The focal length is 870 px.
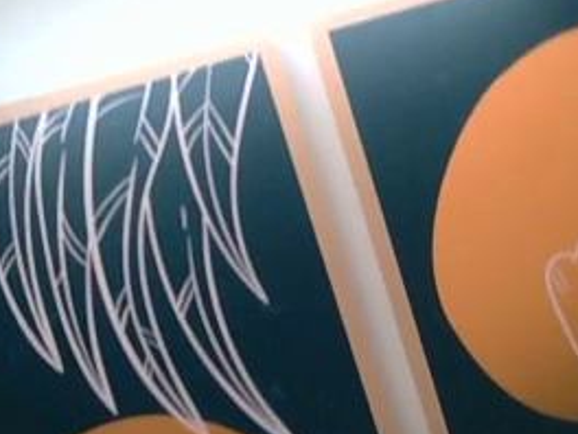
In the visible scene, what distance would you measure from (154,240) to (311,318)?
0.347 ft

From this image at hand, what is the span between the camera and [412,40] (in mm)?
528

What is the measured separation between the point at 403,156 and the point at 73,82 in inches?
7.76

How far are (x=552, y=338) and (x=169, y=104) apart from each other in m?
0.280

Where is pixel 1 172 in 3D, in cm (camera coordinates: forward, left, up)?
(52.8, 16.3, 2.5)

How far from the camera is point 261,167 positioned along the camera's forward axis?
53.1cm

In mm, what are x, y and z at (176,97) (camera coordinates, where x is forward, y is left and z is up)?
(527, 64, 69)

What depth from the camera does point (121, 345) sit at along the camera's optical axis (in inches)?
21.15

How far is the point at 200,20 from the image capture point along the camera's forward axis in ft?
1.719

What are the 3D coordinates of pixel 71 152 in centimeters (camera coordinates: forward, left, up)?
(52.8, 12.4, 3.6)

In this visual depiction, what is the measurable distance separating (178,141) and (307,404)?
0.587ft

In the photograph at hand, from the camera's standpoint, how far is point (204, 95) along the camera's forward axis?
0.527 meters

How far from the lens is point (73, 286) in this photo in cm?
53.4

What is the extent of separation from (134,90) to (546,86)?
24.9cm

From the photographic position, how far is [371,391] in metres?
0.544

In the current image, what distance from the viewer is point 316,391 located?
1.781ft

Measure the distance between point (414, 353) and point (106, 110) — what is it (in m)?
0.237

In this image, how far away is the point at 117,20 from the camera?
52.3 cm
